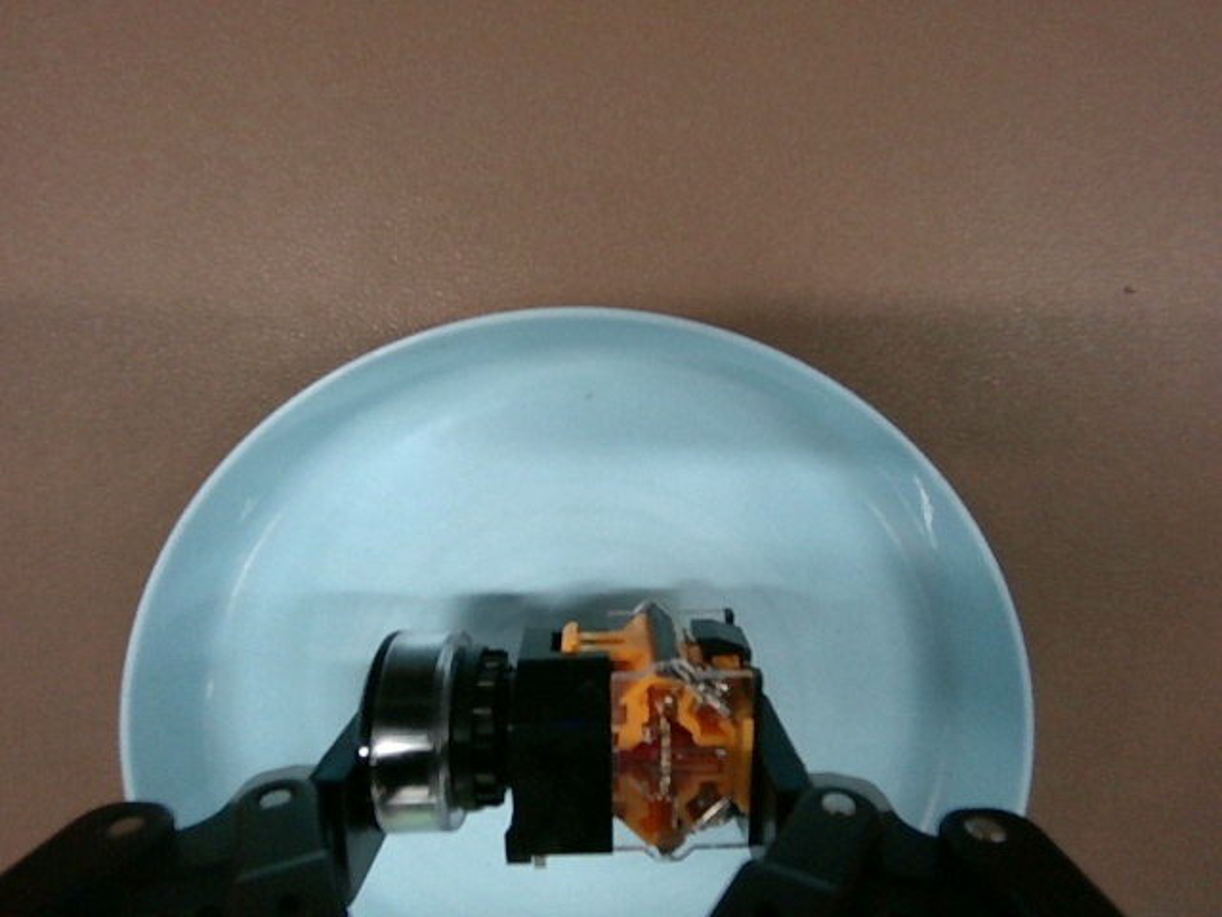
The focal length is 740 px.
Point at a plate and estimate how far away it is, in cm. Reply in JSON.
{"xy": [503, 472], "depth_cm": 15.4}
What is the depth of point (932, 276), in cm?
15.6
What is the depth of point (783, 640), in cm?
16.1
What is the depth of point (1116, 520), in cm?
16.6
